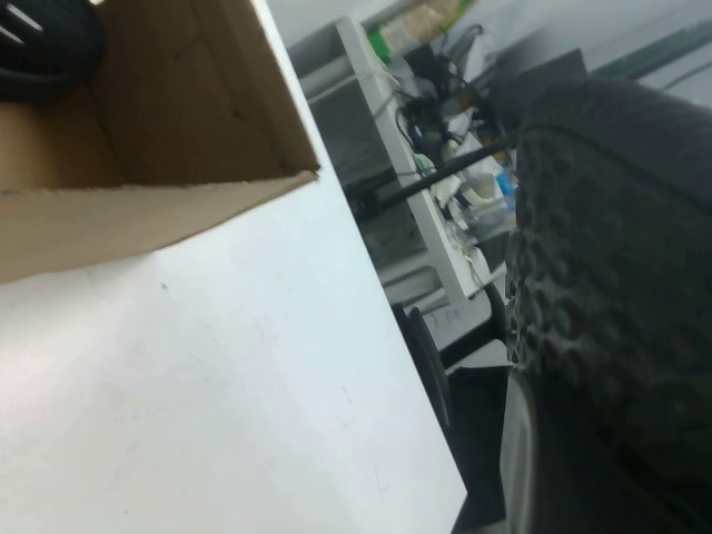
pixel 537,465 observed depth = 7.7 cm
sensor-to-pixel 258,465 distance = 45.1 cm
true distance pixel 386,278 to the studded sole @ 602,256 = 174.2 cm
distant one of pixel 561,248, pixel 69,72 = pixel 69,72
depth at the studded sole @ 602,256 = 10.2 cm
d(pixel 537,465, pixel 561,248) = 4.6 cm
